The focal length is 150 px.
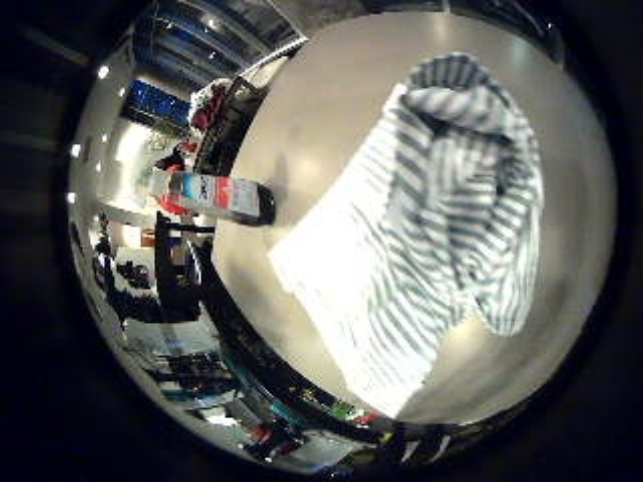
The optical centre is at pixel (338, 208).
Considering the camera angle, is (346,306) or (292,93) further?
(292,93)

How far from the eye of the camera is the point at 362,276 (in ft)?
0.525

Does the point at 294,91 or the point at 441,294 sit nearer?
the point at 441,294

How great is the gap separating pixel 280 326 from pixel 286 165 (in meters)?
0.307

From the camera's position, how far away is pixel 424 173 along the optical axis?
91 millimetres

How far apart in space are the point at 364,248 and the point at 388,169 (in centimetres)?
9.1

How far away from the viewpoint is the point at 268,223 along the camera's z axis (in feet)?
0.828

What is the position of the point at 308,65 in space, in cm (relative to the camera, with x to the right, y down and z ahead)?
(-9.5, -38.7, 32.7)

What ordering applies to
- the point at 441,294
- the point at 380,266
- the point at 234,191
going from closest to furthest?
the point at 441,294
the point at 380,266
the point at 234,191

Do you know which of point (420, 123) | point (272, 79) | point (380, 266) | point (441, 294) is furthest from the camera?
point (272, 79)

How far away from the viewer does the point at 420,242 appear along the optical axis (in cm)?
9.7

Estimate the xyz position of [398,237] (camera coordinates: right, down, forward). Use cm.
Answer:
(5.2, 3.3, 13.1)

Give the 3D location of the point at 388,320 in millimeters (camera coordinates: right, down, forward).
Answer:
(44, 110, 114)

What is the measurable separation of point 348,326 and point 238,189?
24.7cm

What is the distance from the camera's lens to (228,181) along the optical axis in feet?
0.636

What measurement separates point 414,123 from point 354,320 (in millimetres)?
207

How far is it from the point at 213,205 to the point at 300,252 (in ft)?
0.449

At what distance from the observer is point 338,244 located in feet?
0.605

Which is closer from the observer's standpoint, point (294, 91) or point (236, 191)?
point (236, 191)

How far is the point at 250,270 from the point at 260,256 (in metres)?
0.055

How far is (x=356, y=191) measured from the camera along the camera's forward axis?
0.596 ft

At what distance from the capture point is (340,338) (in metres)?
0.154

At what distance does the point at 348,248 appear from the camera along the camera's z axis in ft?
0.580
